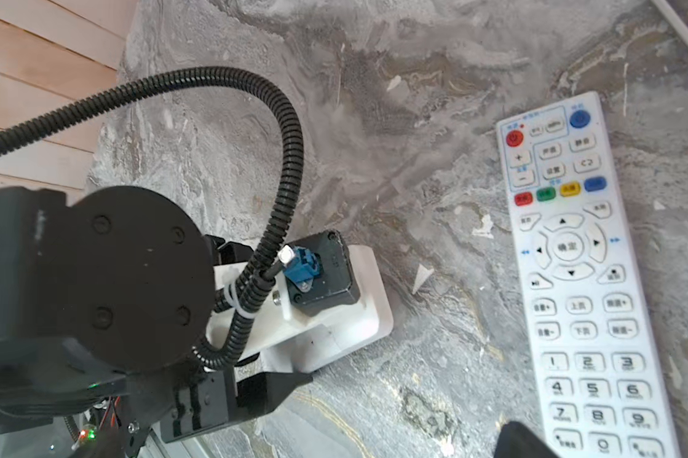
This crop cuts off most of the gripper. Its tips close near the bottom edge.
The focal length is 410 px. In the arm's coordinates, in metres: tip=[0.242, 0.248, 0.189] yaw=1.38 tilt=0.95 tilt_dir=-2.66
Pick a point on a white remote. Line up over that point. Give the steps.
White remote: pixel (597, 362)
Spot straight below the gripper: (511, 368)
Gap right in the picture: about 0.042 m
Gap up in the picture: about 0.007 m
Picture right, in the arm's axes = (cos(yaw), sin(yaw)) = (cos(1.38), sin(1.38)) = (0.190, 0.982)
Picture up, in the arm's axes = (-sin(yaw), cos(yaw)) = (-0.982, 0.190)
Move = gap right * picture right + gap up * picture up = 0.042 * (0.190, 0.982) + 0.007 * (-0.982, 0.190) = (0.001, 0.043) m
Target = tip + move = (0.242, 0.248) + (0.001, 0.043) = (0.243, 0.291) m
Distance to move = sqrt(0.001^2 + 0.043^2) = 0.043 m
Already lined up (within 0.02 m)? 0.043 >= 0.02, so no
